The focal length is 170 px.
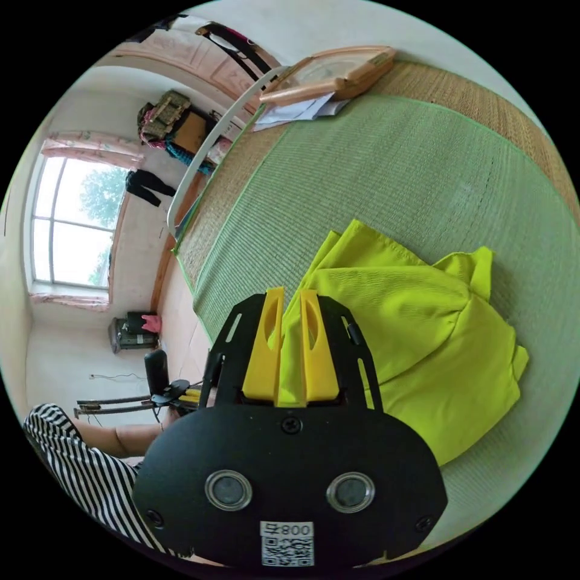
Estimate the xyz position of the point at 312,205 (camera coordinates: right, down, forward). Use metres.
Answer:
(0.028, -0.137, 0.236)

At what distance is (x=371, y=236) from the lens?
0.170 meters

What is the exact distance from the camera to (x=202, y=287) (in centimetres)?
38.9

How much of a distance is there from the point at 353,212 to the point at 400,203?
0.062m

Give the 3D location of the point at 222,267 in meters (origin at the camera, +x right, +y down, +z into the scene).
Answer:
(-0.154, -0.062, 0.348)

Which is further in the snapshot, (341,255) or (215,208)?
(215,208)

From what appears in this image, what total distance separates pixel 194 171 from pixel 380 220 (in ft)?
2.011

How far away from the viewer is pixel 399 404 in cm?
14.3

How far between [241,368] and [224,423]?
0.085 ft

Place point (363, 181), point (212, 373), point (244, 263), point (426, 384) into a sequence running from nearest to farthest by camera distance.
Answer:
point (212, 373) < point (426, 384) < point (363, 181) < point (244, 263)

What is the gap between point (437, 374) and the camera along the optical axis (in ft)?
0.416

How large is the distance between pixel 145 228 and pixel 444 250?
2807 millimetres

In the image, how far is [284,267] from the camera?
0.842 ft

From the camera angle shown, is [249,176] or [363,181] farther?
[249,176]

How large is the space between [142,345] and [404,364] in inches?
134.18

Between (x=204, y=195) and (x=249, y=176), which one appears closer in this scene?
(x=249, y=176)

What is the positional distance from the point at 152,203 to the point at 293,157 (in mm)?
2361

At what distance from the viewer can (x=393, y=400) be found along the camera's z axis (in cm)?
14.7

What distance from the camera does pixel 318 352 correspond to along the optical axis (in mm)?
76

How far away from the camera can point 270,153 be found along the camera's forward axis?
0.988 feet

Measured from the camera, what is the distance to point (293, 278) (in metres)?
0.245

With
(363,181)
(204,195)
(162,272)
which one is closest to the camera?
(363,181)

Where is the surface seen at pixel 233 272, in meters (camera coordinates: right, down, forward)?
(-0.120, -0.048, 0.327)
